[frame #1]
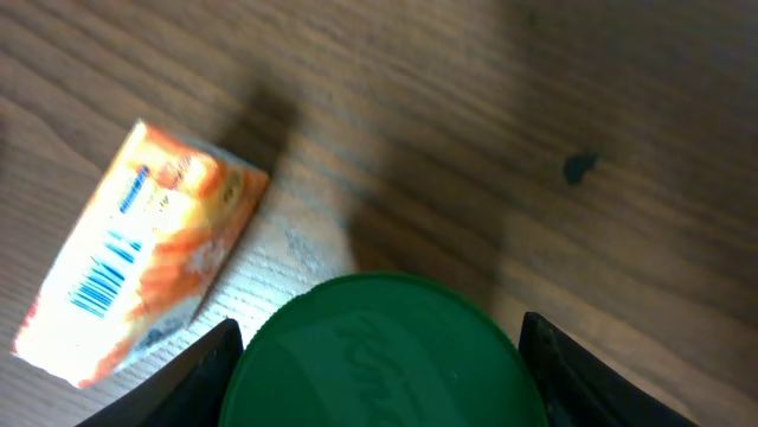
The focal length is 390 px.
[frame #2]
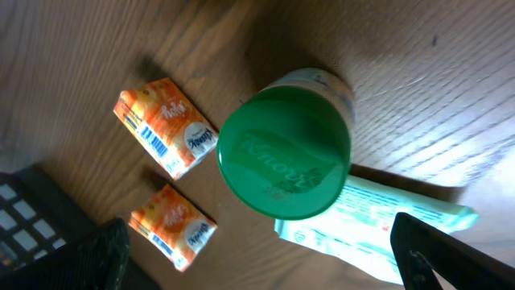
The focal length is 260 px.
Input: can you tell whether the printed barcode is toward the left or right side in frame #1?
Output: left
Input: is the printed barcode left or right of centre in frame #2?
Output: left
